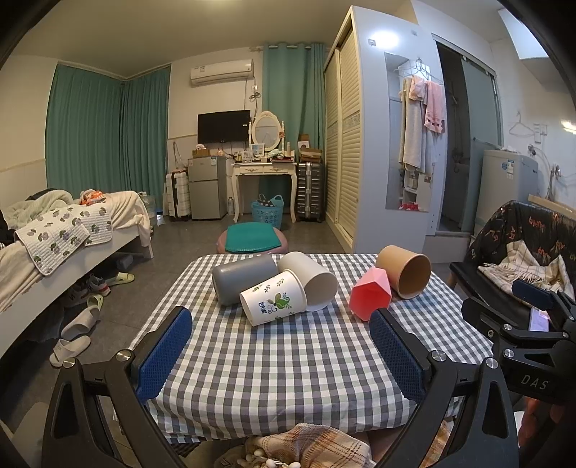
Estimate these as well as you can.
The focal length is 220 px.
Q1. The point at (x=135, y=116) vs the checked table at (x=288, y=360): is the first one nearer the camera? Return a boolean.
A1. False

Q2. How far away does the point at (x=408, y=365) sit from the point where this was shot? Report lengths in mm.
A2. About 66 millimeters

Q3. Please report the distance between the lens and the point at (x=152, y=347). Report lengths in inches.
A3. About 2.8 inches

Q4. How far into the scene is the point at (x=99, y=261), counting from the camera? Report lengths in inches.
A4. About 40.9 inches

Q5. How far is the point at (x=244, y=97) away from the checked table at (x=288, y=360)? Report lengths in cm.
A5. About 315.1 centimeters

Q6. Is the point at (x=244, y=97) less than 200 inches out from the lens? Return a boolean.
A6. True

